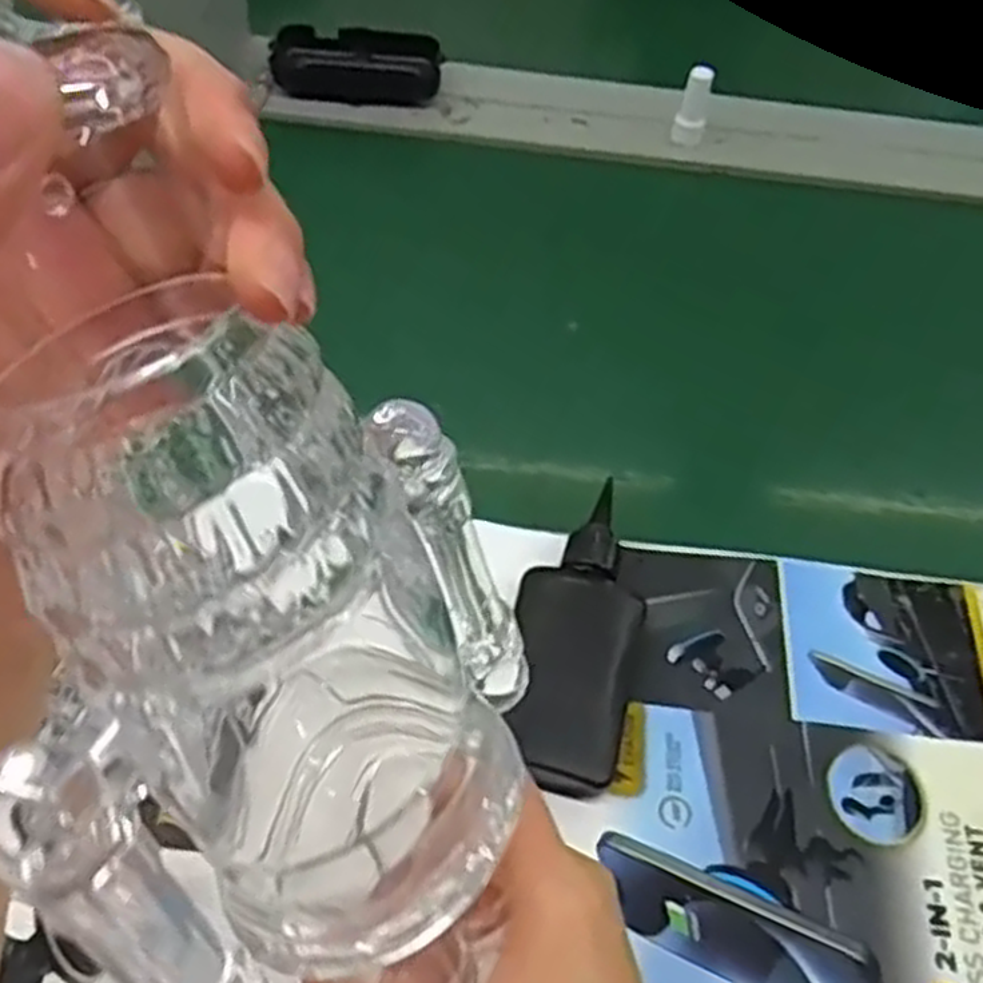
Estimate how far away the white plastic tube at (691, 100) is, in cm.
64.2
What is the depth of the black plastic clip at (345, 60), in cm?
65.6
